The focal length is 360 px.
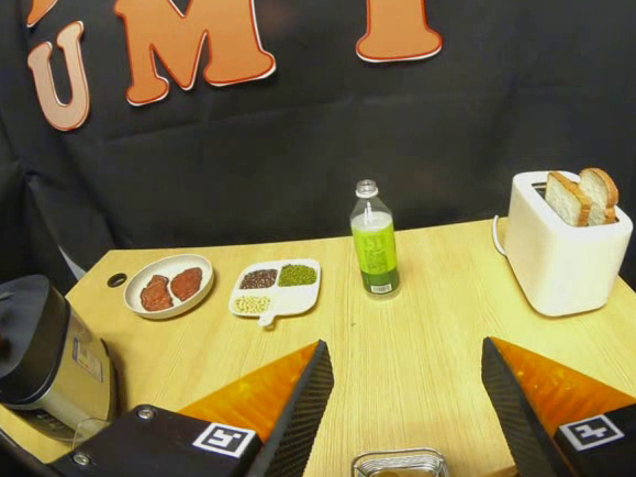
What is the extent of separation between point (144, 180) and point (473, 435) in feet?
2.847

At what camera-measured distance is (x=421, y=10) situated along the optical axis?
0.487 m

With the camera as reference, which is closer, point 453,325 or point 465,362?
point 465,362

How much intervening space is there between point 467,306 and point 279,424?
0.467m

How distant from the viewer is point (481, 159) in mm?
640

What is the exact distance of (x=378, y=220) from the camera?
0.494 m

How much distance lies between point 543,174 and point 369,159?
33.9 cm

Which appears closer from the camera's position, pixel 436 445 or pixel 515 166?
pixel 436 445

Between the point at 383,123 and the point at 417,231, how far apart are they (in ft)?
0.870

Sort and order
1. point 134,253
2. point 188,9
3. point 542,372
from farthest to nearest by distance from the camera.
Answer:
point 134,253 > point 188,9 > point 542,372

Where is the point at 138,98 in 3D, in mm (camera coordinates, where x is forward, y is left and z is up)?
(656, 422, 324)

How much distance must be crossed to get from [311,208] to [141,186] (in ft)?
1.474

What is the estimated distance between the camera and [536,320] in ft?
1.389

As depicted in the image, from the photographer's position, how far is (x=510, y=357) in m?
0.117

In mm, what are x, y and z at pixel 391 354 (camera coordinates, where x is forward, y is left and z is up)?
(450, -91, -181)

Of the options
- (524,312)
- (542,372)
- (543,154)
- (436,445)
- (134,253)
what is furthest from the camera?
(134,253)

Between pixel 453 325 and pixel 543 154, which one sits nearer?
pixel 453 325

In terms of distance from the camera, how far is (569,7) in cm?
40.9

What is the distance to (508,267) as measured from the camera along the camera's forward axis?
1.784 ft

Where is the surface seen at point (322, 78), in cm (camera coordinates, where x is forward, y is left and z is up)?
(59.7, 0.4, 33.5)

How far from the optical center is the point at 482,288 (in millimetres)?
517

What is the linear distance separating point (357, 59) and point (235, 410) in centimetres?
63.9

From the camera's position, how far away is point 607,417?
5.9 cm
